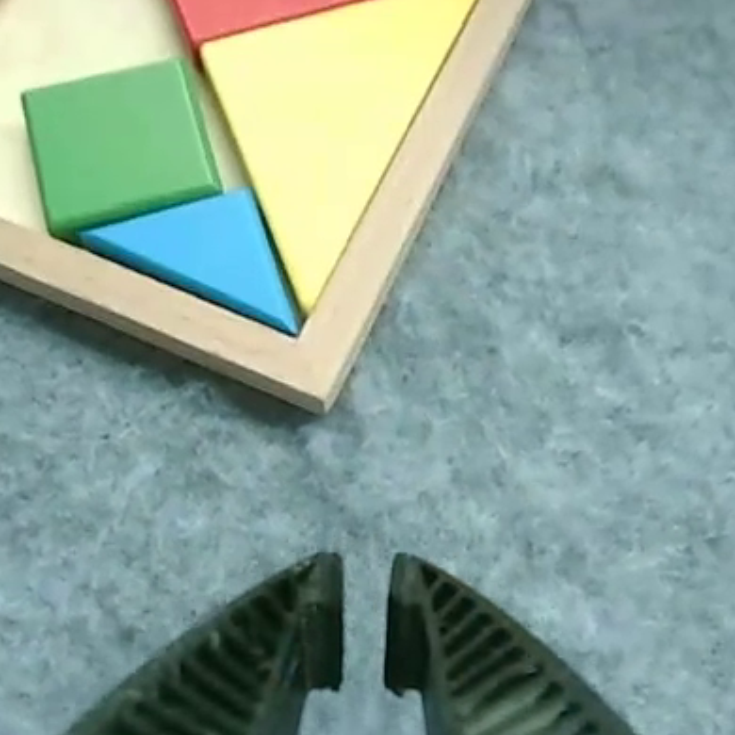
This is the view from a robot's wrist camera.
Q: Is the green square small enough across to fit a 2 centimeters opening?
A: No.
Q: Calculate the distance from the green square @ (119,142) to the yellow triangle @ (321,91). (in cm)
A: ~4.3 centimeters.
